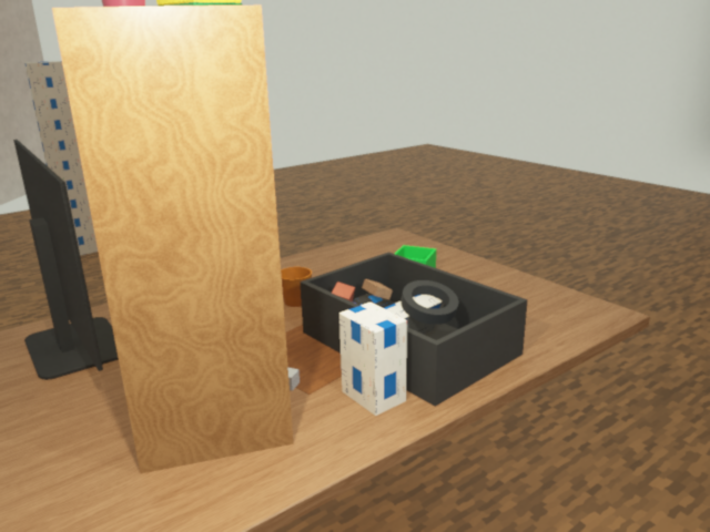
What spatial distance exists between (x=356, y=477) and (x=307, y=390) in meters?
0.234

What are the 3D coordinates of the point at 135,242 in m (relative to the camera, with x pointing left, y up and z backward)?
(0.282, 0.031, -0.773)

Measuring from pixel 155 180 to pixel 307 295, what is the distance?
0.543 meters

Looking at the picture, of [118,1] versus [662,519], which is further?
[662,519]

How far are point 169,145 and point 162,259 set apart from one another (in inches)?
5.93

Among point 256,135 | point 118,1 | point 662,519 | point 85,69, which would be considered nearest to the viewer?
point 85,69

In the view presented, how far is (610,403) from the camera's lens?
2206 millimetres

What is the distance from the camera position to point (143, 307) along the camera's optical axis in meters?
0.805

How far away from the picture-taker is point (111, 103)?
2.328 ft

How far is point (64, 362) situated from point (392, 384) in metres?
0.658

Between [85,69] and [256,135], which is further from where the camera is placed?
[256,135]

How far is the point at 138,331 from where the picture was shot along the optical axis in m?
0.815

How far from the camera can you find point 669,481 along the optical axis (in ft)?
5.980

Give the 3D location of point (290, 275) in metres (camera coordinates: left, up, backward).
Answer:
(0.158, -0.023, -1.461)

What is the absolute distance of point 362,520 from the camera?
1706 millimetres

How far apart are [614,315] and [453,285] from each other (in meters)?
0.387

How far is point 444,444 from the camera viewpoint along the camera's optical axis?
79.10 inches

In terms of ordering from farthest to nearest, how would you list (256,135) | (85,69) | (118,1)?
(118,1)
(256,135)
(85,69)

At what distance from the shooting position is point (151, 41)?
69.9cm

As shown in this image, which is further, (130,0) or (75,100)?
(130,0)

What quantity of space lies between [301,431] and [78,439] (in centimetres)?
36.1

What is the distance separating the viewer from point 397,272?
54.80 inches

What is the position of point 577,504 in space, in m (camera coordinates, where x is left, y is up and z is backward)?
(-0.647, -0.695, -1.743)
